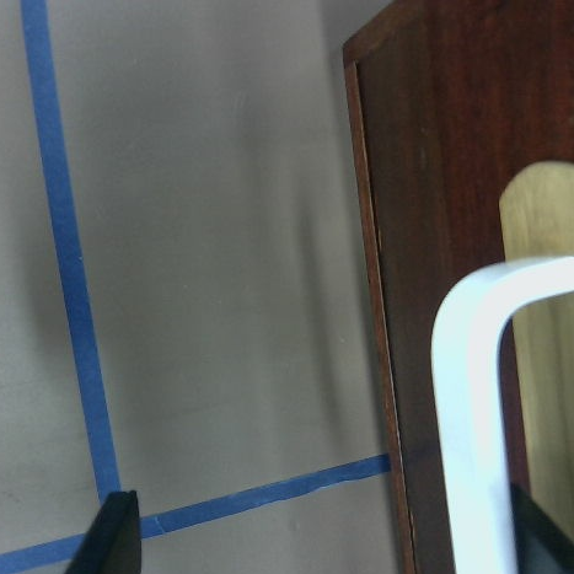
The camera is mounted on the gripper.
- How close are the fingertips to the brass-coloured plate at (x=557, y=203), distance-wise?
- 10.8 cm.
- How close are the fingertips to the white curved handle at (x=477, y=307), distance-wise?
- 7.1 cm.
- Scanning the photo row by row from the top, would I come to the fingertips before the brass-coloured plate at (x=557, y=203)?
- No.
